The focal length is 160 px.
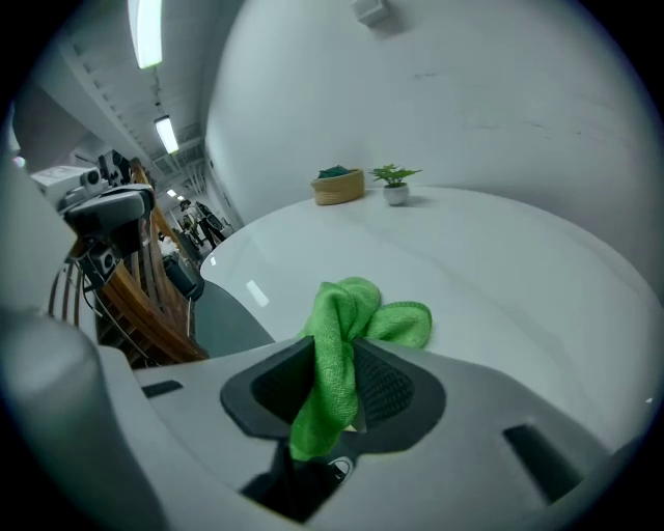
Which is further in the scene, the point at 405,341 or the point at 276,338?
the point at 276,338

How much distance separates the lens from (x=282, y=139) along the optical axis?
2.379 ft

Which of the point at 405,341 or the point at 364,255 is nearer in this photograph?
the point at 405,341

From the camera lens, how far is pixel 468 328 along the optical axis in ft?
0.321

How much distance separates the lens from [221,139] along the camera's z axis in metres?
1.413

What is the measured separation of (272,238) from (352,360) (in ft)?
1.255

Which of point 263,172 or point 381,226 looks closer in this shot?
point 381,226

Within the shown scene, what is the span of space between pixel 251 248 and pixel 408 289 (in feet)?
1.288

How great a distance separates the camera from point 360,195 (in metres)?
0.482

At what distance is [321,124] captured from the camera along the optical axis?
52.0 centimetres

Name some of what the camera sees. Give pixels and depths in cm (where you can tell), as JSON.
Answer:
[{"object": "green cloth", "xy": [358, 312], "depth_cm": 12.1}, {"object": "white worktop", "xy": [498, 271]}]

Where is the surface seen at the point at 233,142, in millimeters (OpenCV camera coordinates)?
(-1000, -1203, 1197)

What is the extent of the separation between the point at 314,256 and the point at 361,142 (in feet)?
1.553

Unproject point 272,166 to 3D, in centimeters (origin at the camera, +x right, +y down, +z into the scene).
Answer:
(-41.9, -65.8, 94.7)

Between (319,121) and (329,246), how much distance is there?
23.64 inches

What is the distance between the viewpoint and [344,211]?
1.342 ft

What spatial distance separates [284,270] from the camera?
253 mm

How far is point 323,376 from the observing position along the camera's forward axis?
0.294 feet
